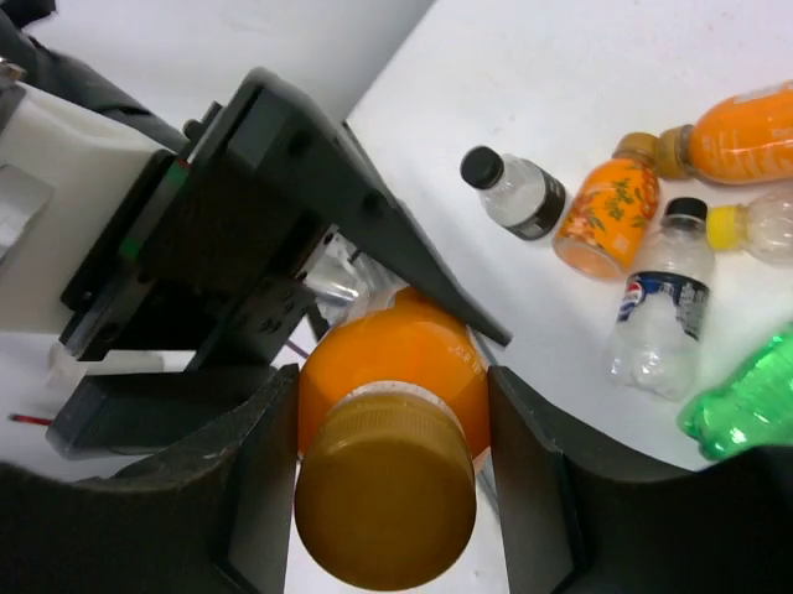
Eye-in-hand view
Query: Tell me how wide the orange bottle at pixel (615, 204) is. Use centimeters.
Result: 5.9 cm
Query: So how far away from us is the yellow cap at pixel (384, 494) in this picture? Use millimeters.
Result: 102 mm
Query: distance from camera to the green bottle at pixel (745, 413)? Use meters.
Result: 0.307 m
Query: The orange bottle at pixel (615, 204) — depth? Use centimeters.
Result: 37.4 cm
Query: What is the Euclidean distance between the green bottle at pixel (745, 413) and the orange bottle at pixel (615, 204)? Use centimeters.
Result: 17.0 cm
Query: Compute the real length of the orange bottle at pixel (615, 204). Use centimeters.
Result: 12.4 cm
